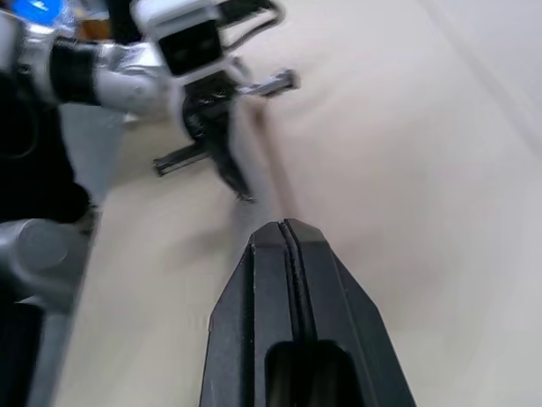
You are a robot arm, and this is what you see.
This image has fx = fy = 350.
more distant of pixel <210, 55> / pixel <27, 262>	Pixel <27, 262>
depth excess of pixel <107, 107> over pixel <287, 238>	26.6 centimeters
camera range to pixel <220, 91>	23.3 centimeters
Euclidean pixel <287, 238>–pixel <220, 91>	18.0 centimeters
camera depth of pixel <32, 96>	33.9 centimeters
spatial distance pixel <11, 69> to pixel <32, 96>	3.0 centimeters
